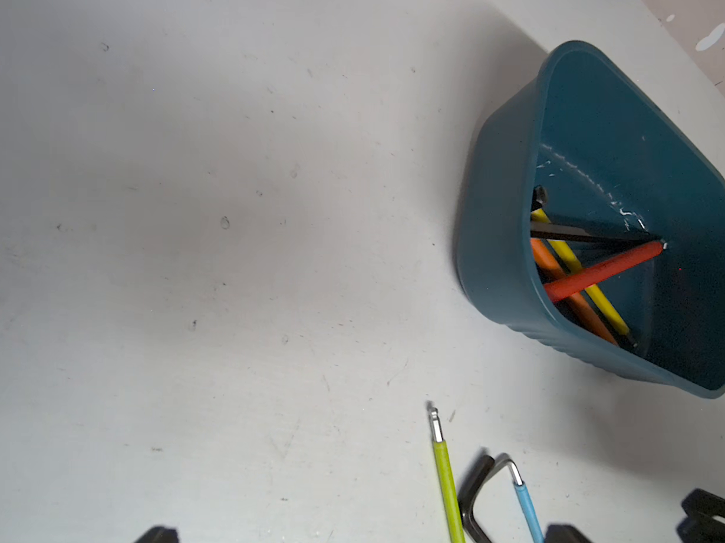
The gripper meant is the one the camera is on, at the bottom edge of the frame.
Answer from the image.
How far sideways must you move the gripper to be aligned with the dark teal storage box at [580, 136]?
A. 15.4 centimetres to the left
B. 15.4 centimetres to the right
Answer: B
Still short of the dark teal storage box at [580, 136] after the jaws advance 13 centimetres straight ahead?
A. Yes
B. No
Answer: A
